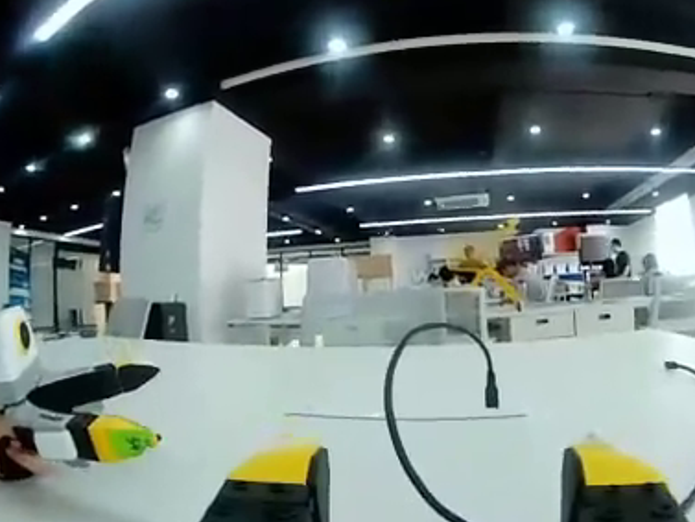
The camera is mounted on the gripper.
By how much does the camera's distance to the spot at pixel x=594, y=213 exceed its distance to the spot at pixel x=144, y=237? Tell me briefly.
Around 5.4 feet deeper.
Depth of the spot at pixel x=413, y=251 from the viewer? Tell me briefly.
It's about 17.7 feet away.
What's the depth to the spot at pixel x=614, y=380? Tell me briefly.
Around 1.5 feet.
